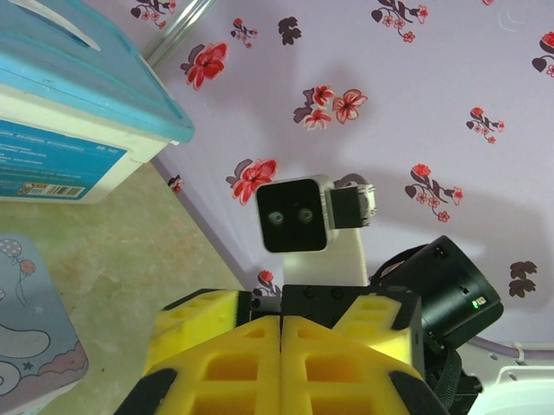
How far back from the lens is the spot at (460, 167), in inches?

24.2

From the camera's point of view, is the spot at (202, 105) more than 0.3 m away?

Yep.

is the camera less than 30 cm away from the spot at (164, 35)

Nope.

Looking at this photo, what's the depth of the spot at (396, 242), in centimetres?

64.8

